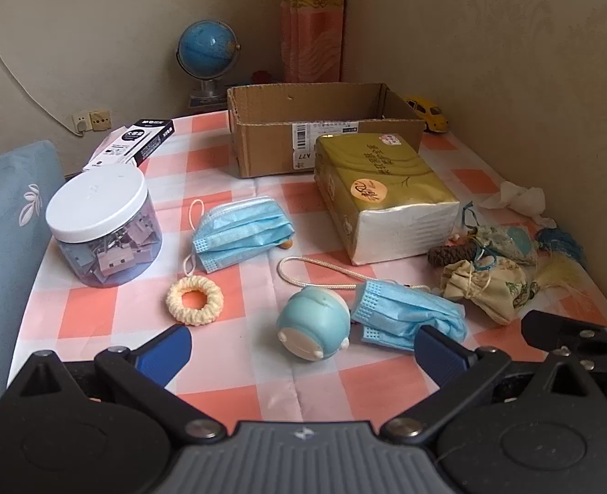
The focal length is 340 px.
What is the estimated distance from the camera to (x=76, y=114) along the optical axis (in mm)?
1106

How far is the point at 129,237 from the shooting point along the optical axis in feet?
0.843

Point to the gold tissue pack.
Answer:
(383, 193)

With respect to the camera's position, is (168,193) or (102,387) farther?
(168,193)

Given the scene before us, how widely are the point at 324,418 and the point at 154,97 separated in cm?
135.0

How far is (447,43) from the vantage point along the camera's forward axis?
0.462 meters

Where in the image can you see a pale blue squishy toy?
(313,322)

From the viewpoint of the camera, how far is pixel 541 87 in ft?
1.022

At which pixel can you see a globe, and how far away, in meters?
(209,48), 0.946 meters

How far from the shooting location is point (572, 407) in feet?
0.174

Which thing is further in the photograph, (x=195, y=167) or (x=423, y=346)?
(x=195, y=167)

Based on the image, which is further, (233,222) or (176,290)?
(233,222)

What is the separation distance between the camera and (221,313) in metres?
0.254

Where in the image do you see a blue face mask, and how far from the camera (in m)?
(239, 234), 0.273 m

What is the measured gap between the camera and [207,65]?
991 mm

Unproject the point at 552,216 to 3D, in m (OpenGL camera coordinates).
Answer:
(0.310, 0.037, -0.342)

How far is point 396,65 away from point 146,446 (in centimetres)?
75.4

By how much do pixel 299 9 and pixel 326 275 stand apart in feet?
2.663

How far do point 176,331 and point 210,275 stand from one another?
0.156 m

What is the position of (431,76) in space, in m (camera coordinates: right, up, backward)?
(0.230, 0.307, -0.530)

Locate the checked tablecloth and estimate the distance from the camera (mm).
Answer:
[225, 384], 211 mm

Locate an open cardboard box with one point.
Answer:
(321,122)

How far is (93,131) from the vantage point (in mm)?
1180
